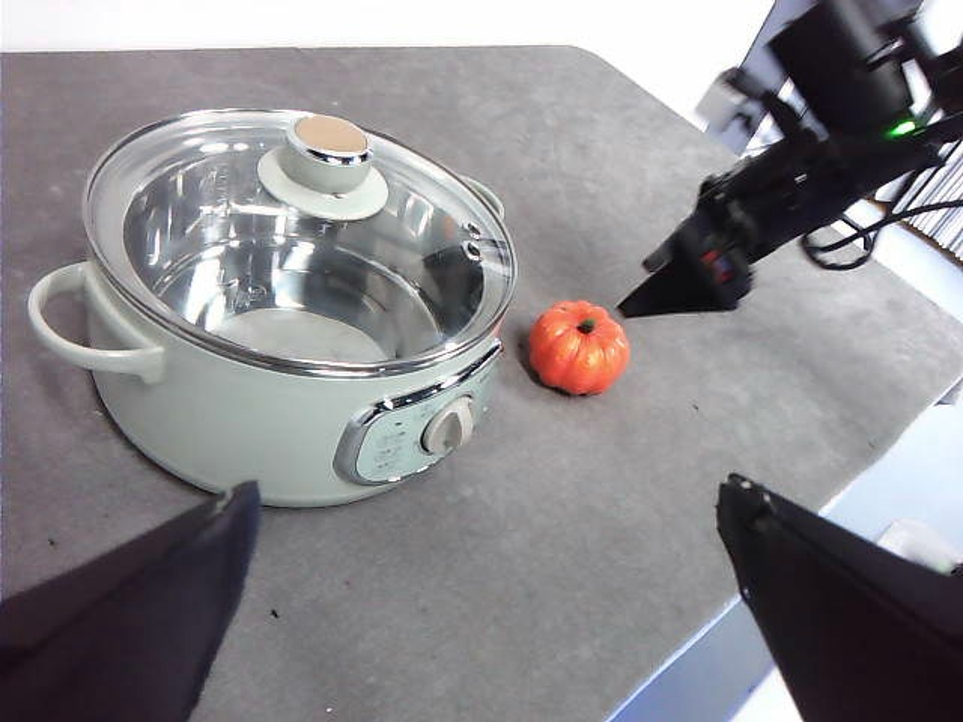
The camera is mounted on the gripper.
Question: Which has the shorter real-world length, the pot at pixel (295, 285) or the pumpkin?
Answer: pumpkin

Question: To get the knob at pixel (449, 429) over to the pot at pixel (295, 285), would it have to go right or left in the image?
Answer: left

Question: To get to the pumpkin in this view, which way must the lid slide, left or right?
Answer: right

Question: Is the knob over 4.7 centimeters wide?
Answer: no

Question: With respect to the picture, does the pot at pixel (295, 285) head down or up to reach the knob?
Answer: down

